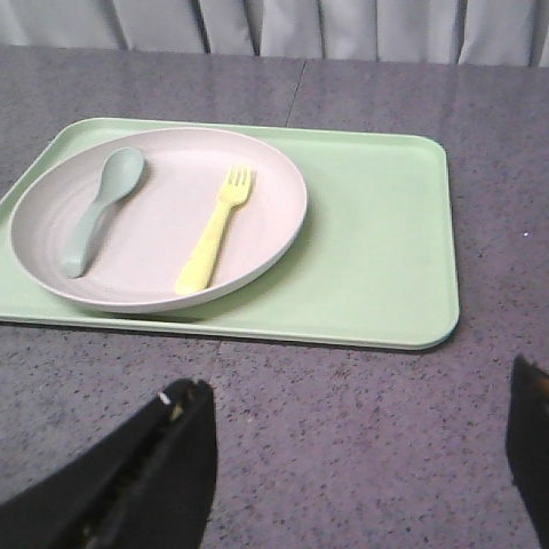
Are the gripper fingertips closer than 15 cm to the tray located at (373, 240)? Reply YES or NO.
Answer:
NO
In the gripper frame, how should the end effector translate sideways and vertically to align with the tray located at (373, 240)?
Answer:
right: 1.6 cm, down: 7.4 cm
